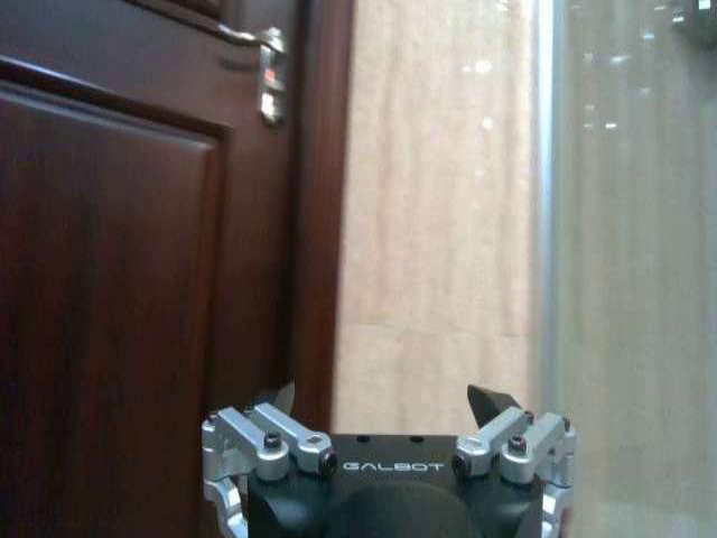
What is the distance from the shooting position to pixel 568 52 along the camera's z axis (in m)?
0.915

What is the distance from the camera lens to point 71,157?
592 mm

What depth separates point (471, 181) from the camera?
782 millimetres

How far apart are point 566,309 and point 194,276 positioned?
2.598ft

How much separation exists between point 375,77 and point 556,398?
650 mm

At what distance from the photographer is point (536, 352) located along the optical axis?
2.665 ft

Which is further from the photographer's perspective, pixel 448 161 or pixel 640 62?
pixel 640 62

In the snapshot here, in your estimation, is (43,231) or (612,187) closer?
(43,231)

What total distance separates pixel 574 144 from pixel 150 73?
933mm

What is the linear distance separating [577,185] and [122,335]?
0.996 metres

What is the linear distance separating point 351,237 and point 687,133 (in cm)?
106.1

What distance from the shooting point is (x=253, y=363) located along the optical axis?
0.687 m

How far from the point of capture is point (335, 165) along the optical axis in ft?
2.149

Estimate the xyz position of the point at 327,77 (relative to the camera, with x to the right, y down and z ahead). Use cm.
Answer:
(-6.4, -27.7, 68.8)

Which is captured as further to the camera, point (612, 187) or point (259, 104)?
point (612, 187)

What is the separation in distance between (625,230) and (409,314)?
1.859 feet

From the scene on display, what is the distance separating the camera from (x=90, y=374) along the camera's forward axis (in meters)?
0.590

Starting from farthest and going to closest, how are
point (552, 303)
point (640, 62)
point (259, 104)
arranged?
1. point (640, 62)
2. point (552, 303)
3. point (259, 104)

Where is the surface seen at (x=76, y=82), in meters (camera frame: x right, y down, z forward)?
(-0.468, -0.236, 0.599)

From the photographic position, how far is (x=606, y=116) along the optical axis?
863 millimetres

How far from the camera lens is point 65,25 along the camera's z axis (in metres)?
0.597

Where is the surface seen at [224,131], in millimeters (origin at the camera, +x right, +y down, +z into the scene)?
(-258, -201, 688)

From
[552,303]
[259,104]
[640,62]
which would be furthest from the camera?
[640,62]
